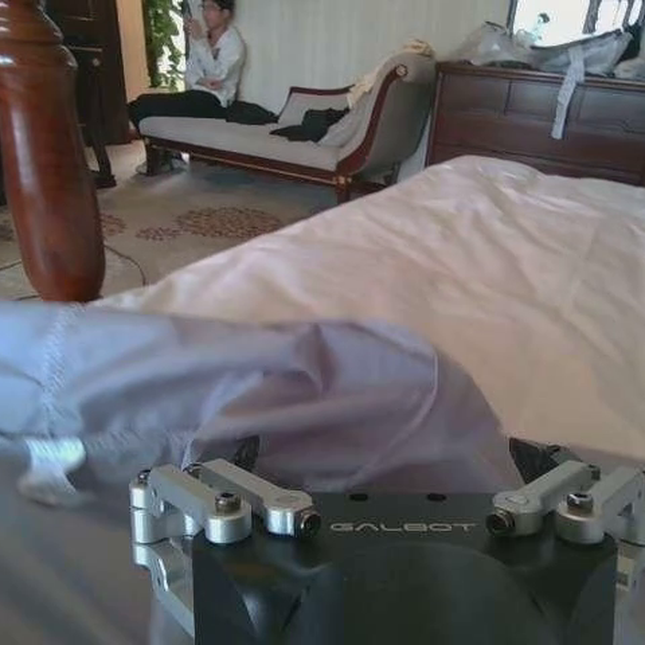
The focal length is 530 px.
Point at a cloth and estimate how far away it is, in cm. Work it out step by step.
Location: (221, 61)
Edges: (187, 60), (242, 67)
Size in pixels = sqrt((242 - 187)^2 + (67 - 60)^2) = 55 px
Physical size: about 39.9 cm
Distance from the camera = focal length * physical size / size in pixels = 530 * 39.9 / 55 = 384.5 cm
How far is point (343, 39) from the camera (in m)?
3.444
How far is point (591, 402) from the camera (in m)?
0.423
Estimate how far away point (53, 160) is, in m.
0.601
